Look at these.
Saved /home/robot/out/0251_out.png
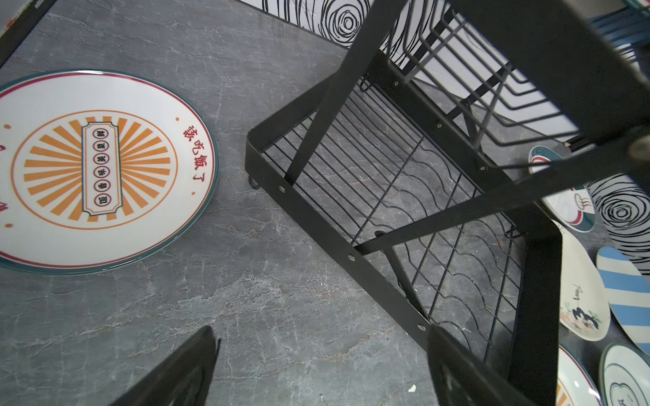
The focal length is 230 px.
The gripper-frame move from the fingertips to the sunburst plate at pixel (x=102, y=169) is 21.8 centimeters left, 1.7 centimeters up and 16.0 centimeters forward.
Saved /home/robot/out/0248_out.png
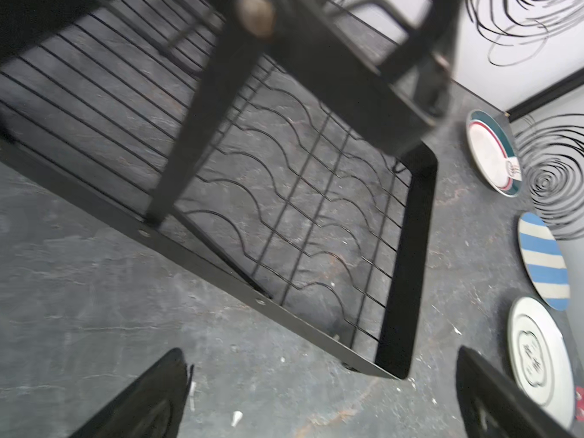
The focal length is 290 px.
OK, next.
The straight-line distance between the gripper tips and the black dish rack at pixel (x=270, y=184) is 25.2 centimeters.
